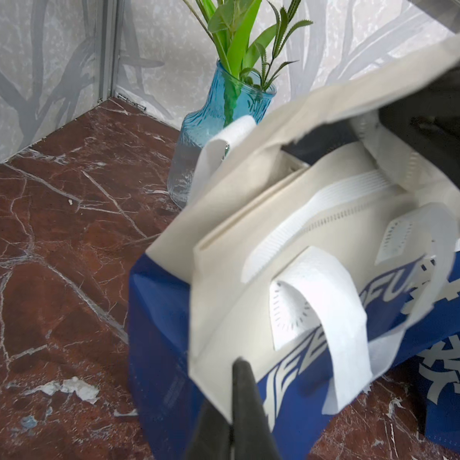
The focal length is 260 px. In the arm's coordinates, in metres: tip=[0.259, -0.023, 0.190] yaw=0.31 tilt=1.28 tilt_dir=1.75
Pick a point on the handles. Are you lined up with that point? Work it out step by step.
Handles: at (319, 303)
Spot straight below the gripper: (152, 442)
Error right in the picture ≈ 0.022 m
Error up in the picture ≈ 0.017 m
Picture right, in the arm's axes = (cos(yaw), sin(yaw)) = (cos(0.31), sin(0.31)) = (0.952, 0.305)
Picture up, in the arm's axes = (-sin(yaw), cos(yaw)) = (-0.305, 0.952)
Move = error right × picture right + error up × picture up = 0.022 × (0.952, 0.305) + 0.017 × (-0.305, 0.952) = (0.016, 0.023) m
New position = tip + move = (0.259, -0.023) + (0.016, 0.023) = (0.275, 0.000) m
Distance to move = √(0.016² + 0.023²) = 0.028 m
Lined up (within 0.02 m)? 0.028 ≥ 0.02, so no
